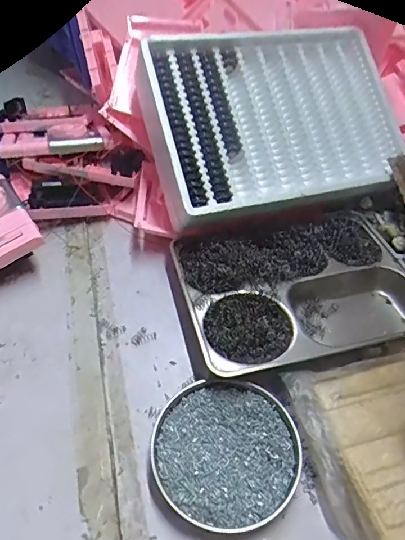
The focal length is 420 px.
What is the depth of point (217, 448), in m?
0.39
